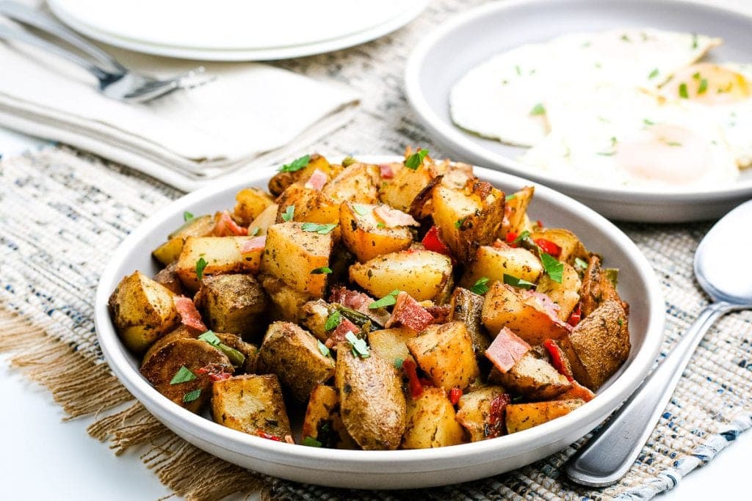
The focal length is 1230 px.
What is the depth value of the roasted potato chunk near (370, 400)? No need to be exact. 40 centimetres
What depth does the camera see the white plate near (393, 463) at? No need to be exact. 39 centimetres
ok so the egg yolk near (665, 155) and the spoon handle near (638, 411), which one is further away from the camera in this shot the egg yolk
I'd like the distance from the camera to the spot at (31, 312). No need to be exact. 53 centimetres
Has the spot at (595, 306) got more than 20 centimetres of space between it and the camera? yes
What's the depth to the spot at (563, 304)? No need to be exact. 47 centimetres
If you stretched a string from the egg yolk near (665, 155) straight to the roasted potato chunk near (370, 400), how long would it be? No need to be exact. 30 centimetres
